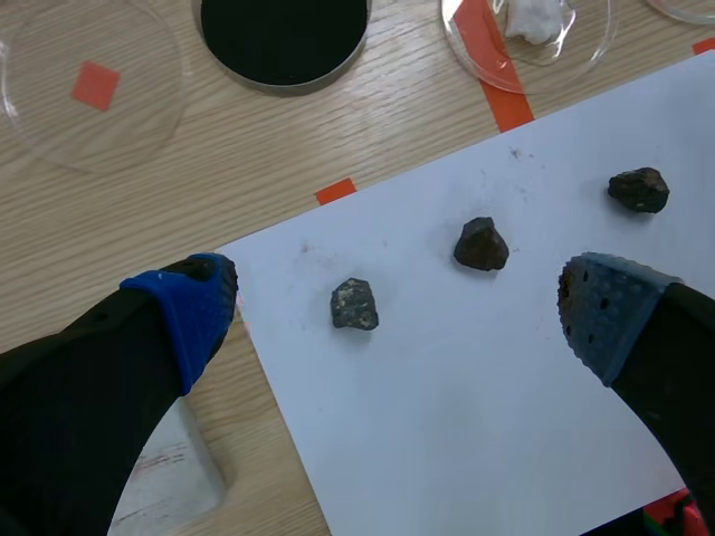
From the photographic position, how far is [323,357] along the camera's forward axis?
22.0 cm

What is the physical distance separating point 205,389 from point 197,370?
0.127 metres

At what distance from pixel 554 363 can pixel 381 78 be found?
172 millimetres

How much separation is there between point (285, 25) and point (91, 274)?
15.8 cm

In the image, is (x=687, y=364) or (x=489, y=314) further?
(x=489, y=314)

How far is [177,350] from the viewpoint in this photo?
9.3 centimetres

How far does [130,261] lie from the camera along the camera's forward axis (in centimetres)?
21.7

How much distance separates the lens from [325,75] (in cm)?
22.0

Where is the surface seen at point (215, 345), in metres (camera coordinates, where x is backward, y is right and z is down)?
(-0.108, -0.036, 0.017)

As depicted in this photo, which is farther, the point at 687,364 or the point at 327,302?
the point at 327,302

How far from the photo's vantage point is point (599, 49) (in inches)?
9.07

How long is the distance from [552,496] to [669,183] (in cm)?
17.6

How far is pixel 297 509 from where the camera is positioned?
218 millimetres

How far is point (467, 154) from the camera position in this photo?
226 millimetres

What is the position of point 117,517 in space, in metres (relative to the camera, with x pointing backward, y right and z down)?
(-0.201, -0.113, 0.112)

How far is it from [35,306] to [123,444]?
17.9cm

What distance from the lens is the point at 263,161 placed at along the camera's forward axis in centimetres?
22.1

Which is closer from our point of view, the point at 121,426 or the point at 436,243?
the point at 121,426

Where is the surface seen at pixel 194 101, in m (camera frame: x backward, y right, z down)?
(-0.220, -0.084, -0.088)

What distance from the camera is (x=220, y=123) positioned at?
221 millimetres

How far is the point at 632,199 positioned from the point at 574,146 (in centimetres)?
4.0
